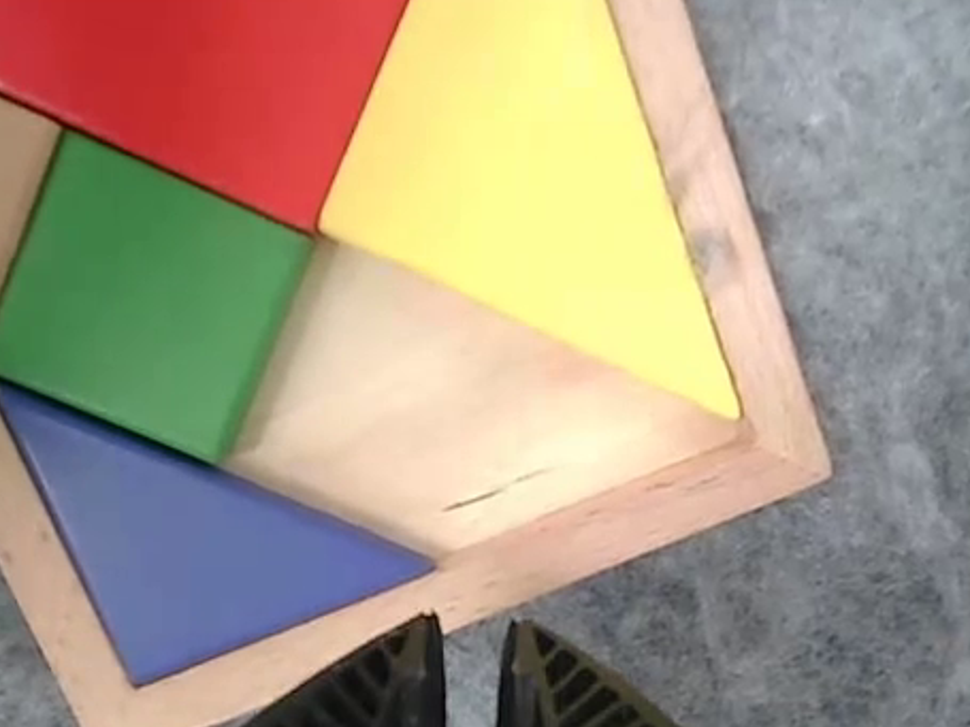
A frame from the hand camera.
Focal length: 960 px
> In 'from the camera, the green square is on the ___ of the yellow triangle near column 502, row 171', which option is incorrect, left or right?
right
> Treated as a south-up map, would the dark blue triangle near column 199, row 561 lie to the north of the yellow triangle near column 502, row 171?
yes
> From the camera's view, would pushing the green square on its left side make it slide toward the yellow triangle near column 502, row 171?
yes
